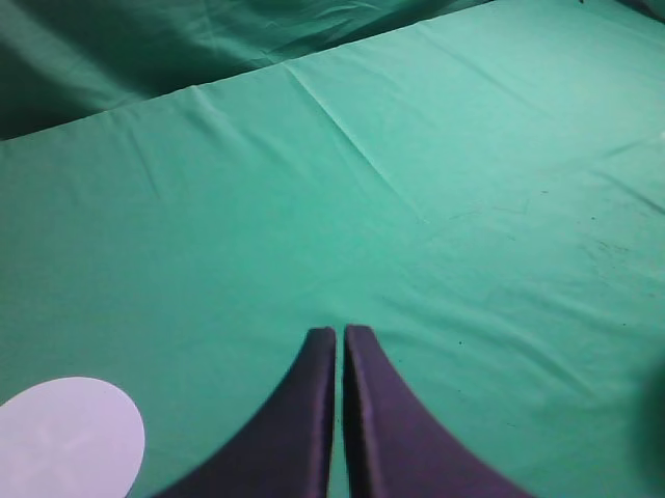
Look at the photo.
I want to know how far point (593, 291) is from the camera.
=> It's about 455 millimetres away.
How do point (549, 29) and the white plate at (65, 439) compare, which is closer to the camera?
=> The closer one is the white plate at (65, 439).
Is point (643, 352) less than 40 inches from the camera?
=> yes
